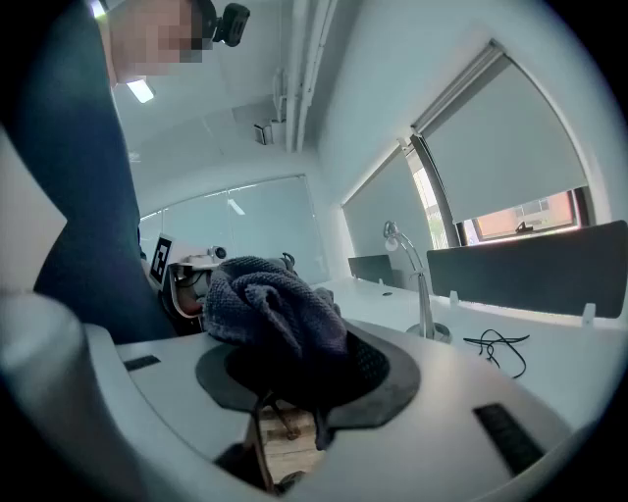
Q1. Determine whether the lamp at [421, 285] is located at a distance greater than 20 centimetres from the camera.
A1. yes

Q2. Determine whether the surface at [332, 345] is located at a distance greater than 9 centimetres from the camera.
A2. no

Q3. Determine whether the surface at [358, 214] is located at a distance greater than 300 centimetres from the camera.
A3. no

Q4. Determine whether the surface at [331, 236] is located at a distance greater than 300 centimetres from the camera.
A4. no

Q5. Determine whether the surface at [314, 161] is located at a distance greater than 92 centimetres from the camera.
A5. yes

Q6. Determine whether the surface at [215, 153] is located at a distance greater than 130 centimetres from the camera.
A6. yes

